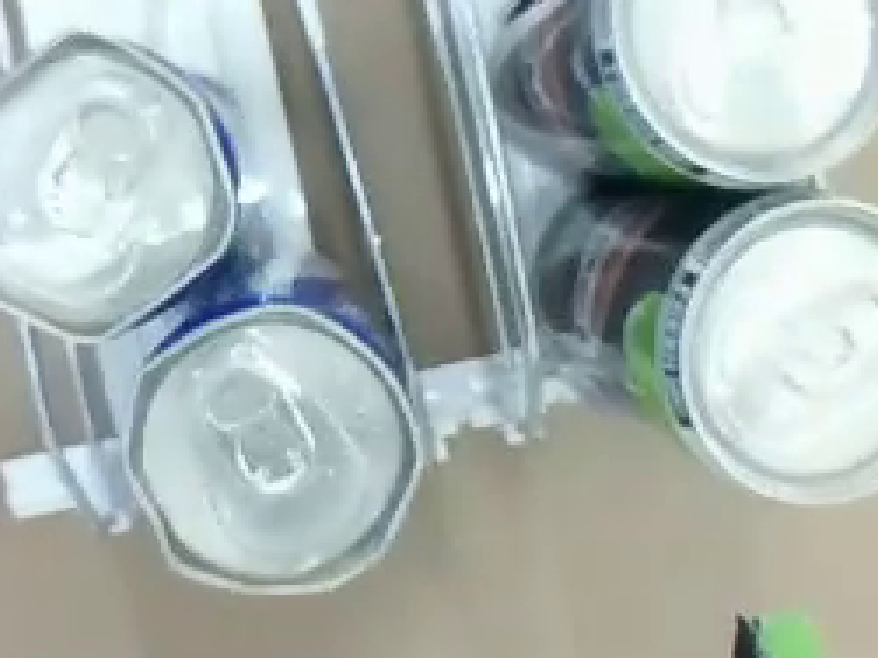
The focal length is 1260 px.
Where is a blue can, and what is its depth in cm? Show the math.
Position in the image: (267, 435)
Edge pixels: (244, 310), (299, 588)
Apparent size = sqrt((299 - 244)^2 + (588 - 310)^2) = 283 px
Physical size: about 5.0 cm
Distance from the camera = focal length * physical size / apparent size = 1260 * 5.0 / 283 = 22.3 cm
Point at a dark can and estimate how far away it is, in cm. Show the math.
Position in the image: (802, 337)
Edge pixels: (748, 197), (748, 488)
Apparent size = 488 - 197 = 291 px
Physical size: about 5.1 cm
Distance from the camera = focal length * physical size / apparent size = 1260 * 5.1 / 291 = 22.1 cm
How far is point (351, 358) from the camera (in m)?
0.212
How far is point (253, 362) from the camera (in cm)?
21.1
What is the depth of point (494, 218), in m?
0.349
